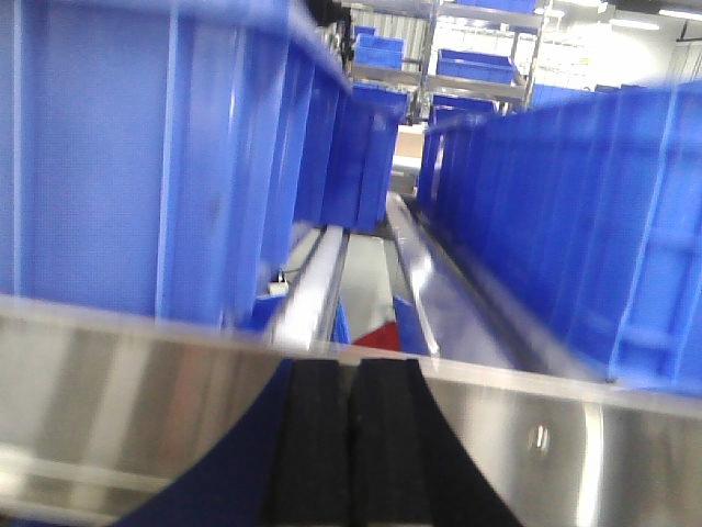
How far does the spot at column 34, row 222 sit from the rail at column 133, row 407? 3.9 in
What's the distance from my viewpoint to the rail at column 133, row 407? 9.0 in
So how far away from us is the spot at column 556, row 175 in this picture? 15.8 in
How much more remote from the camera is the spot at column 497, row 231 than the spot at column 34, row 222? 11.5 in
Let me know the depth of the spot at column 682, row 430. 8.8 in
